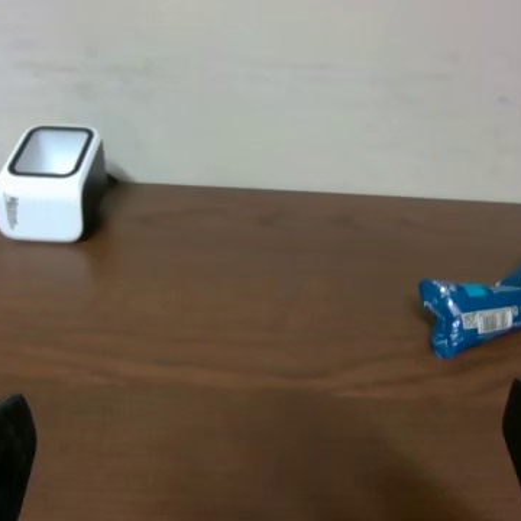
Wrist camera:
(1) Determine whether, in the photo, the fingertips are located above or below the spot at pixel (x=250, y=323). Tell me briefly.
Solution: The fingertips appear below the spot at pixel (x=250, y=323) in the photo.
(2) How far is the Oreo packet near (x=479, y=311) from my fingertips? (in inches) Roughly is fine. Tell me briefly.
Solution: About 12 in straight-line.
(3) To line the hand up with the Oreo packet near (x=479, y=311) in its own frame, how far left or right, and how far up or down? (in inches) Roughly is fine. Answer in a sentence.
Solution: The gripper should go 7 in to the right and 5 in down.
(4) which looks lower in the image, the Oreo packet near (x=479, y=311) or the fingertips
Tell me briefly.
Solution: The fingertips are lower in the image.
